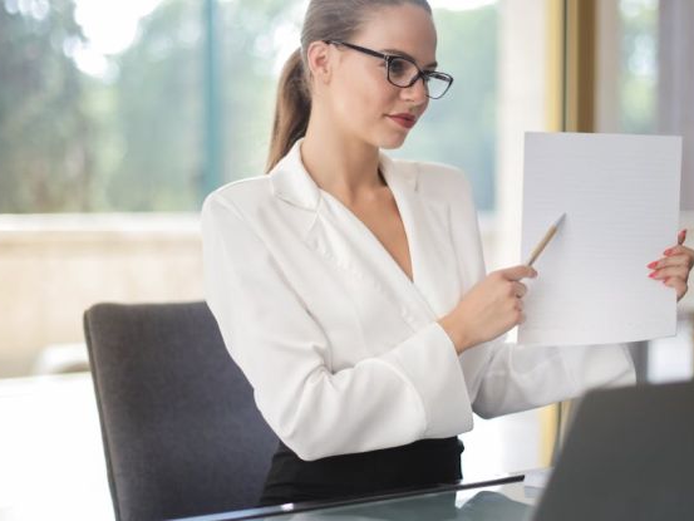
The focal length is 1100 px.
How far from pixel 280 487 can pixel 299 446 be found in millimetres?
139

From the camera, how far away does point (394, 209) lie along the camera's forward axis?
1.73 metres

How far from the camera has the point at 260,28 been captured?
487 centimetres

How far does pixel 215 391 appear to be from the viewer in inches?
63.7

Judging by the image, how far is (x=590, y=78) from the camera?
3.08 metres

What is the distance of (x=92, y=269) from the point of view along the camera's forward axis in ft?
14.3

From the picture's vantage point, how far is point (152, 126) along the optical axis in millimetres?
5434

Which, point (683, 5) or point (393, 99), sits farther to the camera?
point (683, 5)

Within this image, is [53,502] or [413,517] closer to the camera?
[413,517]

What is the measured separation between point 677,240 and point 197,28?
14.0 feet

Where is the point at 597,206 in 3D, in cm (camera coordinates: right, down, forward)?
(31, -7, 134)

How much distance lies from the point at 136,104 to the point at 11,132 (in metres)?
1.25

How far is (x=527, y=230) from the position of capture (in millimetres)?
1335

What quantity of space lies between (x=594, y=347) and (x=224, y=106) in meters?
4.10

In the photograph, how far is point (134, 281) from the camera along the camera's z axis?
465 centimetres

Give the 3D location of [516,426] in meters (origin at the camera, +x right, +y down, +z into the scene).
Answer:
(0.56, 0.54, 3.60)

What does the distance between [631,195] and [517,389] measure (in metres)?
0.45

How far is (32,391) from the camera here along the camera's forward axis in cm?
308

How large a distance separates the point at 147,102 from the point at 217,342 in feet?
12.8

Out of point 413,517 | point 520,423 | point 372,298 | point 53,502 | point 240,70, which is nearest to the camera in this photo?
point 413,517

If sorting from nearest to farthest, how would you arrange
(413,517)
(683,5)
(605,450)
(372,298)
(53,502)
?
(605,450)
(413,517)
(372,298)
(53,502)
(683,5)

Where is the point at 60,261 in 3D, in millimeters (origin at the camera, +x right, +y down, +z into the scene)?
(-1104, 5, 4290)

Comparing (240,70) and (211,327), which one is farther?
(240,70)
